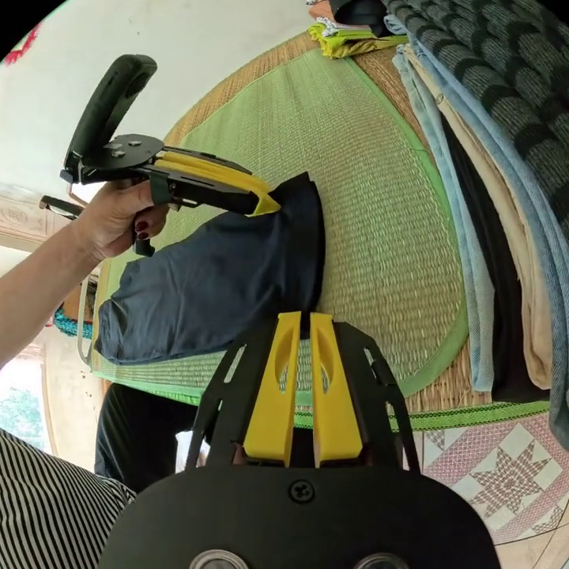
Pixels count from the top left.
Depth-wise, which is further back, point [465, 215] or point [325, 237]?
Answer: point [325, 237]
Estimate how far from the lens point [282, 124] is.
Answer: 0.373 metres
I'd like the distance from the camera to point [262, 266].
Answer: 0.277 metres
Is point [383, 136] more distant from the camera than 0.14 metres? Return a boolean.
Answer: true
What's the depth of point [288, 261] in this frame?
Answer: 0.255 metres
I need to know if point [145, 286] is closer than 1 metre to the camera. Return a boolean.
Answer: true
